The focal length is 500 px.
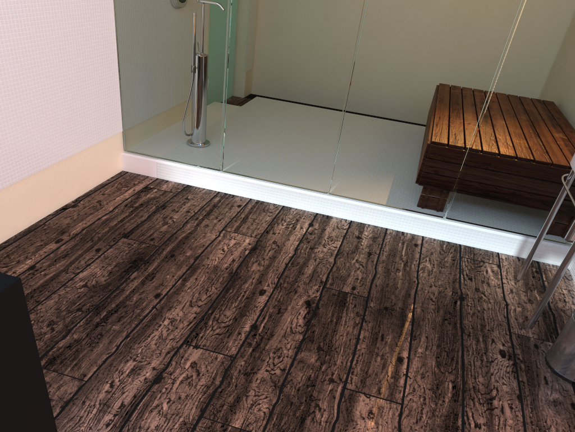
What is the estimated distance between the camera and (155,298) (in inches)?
84.4

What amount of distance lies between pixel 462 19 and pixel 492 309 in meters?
1.36

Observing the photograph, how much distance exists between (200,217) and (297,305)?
35.6 inches

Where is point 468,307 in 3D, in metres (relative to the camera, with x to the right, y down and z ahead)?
(0.85, 0.34, 2.34)

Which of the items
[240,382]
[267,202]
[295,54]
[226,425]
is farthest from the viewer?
[267,202]

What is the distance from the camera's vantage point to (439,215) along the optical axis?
2.83 meters

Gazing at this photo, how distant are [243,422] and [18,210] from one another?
5.21ft

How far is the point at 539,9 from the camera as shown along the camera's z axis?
2211 mm

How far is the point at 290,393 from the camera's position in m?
1.78

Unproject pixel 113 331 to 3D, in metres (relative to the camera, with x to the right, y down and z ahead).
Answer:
(-0.68, 0.37, 1.95)

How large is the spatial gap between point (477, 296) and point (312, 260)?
0.82 meters

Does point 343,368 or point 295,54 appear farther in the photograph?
point 295,54

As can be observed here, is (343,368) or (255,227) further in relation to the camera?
(255,227)

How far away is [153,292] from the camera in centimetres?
218

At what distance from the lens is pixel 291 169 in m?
2.94

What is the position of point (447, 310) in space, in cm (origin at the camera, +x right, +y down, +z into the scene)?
(74, 34, 230)

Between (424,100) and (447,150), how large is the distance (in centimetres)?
29

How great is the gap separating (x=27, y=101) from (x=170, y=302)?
1.16m

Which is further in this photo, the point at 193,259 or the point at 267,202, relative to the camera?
the point at 267,202

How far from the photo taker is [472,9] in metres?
2.29

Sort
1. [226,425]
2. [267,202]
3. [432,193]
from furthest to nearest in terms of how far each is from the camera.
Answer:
[267,202], [432,193], [226,425]

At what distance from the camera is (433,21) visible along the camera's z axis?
2.35 meters

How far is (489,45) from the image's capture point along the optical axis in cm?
233
